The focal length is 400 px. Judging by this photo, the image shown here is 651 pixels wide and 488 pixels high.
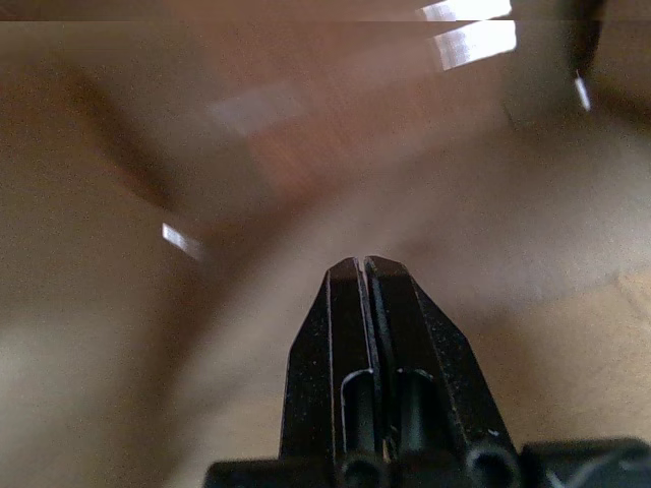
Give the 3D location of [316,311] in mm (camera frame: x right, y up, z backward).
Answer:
(-1, -13, -77)

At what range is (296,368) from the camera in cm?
6.7

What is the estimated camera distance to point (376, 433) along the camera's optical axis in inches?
2.64

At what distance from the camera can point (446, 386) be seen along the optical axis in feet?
0.198

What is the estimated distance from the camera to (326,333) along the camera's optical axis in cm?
7.2

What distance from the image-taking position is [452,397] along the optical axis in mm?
59

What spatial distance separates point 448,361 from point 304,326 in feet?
0.085

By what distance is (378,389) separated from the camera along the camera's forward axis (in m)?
0.068

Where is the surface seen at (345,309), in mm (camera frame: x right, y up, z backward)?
(5, -12, -76)

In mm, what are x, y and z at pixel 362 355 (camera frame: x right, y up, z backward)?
(7, -19, -68)

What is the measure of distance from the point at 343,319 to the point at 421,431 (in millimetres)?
22

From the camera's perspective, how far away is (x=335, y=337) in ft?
0.232

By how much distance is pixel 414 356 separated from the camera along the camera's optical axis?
6.6cm

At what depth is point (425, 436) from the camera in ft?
0.202

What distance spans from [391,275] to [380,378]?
0.023 meters
